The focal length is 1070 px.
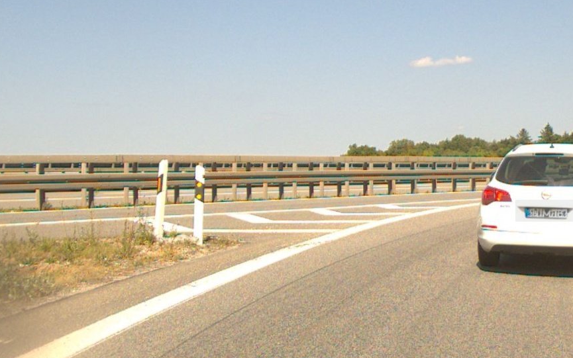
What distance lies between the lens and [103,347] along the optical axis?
7807mm

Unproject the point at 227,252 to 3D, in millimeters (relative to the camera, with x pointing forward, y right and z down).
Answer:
(14198, -764, 913)

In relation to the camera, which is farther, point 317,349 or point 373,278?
point 373,278

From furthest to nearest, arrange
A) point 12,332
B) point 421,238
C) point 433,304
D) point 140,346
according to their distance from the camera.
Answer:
point 421,238, point 433,304, point 12,332, point 140,346

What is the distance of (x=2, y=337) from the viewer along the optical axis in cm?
814

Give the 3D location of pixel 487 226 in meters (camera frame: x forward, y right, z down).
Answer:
(11.72, 2.23, 0.50)

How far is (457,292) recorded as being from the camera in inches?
435

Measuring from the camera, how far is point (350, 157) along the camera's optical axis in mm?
32416

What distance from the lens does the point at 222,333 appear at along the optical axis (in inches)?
331

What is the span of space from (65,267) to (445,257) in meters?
4.83

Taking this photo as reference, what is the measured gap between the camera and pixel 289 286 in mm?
10862

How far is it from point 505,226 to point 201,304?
12.5 feet

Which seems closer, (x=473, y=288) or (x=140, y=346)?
(x=140, y=346)

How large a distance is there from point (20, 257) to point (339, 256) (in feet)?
12.8

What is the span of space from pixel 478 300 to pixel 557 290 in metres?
1.26

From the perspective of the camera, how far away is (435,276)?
11855mm

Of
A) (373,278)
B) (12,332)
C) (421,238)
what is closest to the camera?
(12,332)

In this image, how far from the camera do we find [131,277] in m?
11.5

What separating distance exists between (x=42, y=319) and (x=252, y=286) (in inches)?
103

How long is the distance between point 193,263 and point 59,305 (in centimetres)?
330

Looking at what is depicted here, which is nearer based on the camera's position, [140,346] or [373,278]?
[140,346]

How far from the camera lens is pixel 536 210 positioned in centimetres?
1159

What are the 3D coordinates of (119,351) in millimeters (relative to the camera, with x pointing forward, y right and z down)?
(7706, -1164, 1154)
